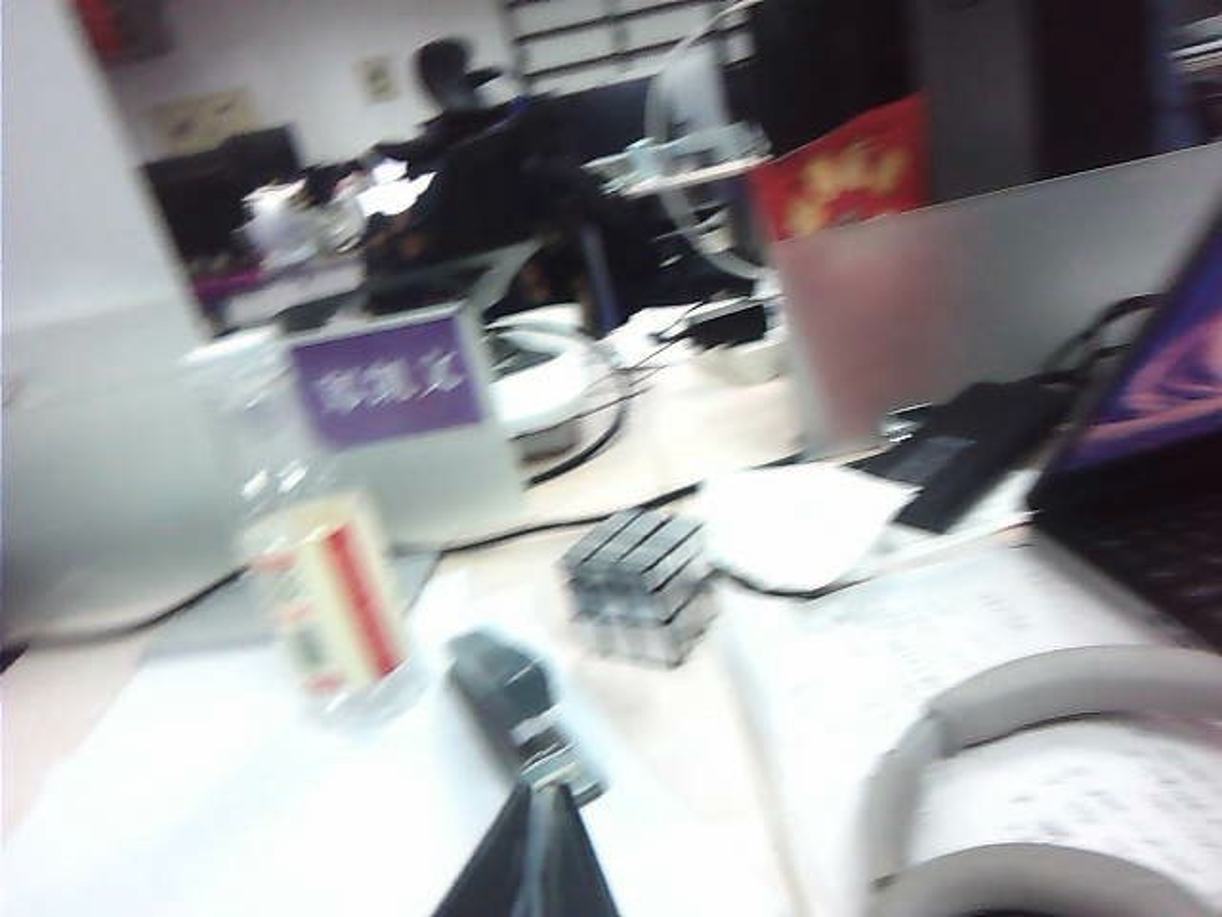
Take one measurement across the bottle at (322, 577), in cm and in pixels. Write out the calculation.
True size ≈ 20.1 cm
Endpoints: (238, 335), (374, 723)
Size in pixels = √((374 - 238)² + (723 - 335)²) = 411 px
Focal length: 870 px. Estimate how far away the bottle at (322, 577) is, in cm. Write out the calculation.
Depth = focal length × true size / size in pixels = 870 × 20.1 / 411 = 42.5 cm
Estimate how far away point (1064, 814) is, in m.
0.31
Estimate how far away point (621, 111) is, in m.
4.00
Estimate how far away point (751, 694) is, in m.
0.40
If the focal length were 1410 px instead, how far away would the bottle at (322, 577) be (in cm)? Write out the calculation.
Depth = focal length × true size / size in pixels = 1410 × 20.1 / 411 = 69.0 cm
